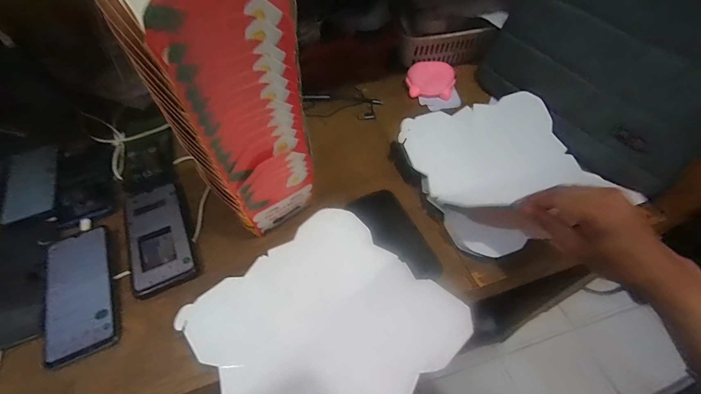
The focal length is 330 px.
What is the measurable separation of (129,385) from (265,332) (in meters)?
0.15

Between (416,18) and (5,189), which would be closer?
(5,189)

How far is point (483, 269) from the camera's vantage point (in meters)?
0.42

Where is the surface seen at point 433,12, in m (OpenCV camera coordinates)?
(0.164, -0.363, 0.641)

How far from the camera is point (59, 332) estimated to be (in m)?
0.37

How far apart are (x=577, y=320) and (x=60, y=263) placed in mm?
1350

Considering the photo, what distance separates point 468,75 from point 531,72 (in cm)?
13.0

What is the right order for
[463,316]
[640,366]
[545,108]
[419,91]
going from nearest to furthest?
[463,316] < [545,108] < [419,91] < [640,366]

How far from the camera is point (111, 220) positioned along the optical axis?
17.89 inches

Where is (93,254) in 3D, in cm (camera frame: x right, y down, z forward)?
(-33.3, 7.5, 42.3)

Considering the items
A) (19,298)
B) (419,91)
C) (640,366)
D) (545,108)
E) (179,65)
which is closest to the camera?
(179,65)

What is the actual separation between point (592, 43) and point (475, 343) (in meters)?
0.92

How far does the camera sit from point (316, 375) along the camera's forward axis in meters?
0.38

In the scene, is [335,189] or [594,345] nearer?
[335,189]

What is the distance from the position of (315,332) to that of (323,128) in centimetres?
35.4

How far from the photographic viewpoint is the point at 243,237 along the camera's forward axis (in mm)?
453

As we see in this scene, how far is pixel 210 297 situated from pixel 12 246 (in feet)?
0.95

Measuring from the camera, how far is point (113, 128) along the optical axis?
1.869 ft

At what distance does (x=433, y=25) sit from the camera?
2.075ft

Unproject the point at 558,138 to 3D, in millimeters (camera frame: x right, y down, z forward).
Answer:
(336, -95, 528)

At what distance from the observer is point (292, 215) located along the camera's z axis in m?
0.47

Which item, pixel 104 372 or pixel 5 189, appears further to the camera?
pixel 5 189

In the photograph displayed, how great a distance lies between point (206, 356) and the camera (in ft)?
1.19
